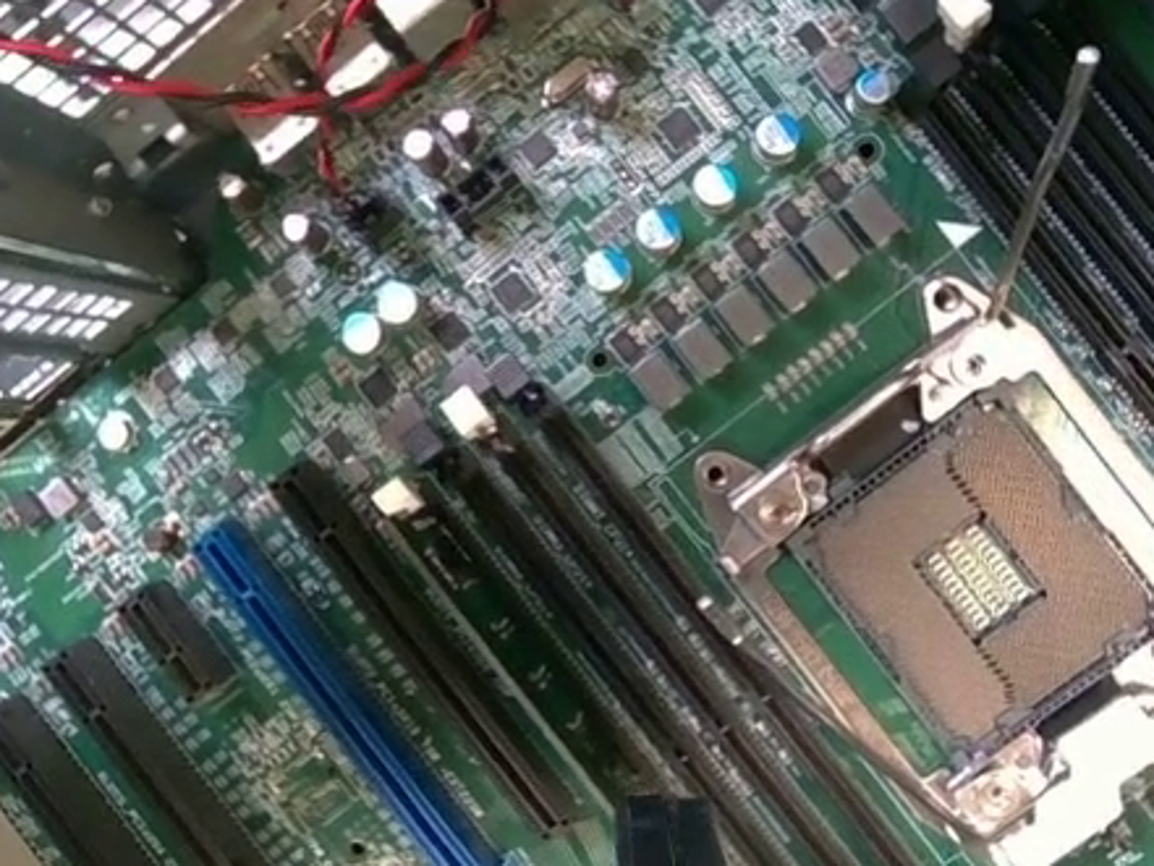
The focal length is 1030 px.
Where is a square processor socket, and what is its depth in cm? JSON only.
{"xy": [977, 571], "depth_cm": 20.3}
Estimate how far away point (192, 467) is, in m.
0.215
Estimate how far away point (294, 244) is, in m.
0.210
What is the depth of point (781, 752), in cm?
20.7
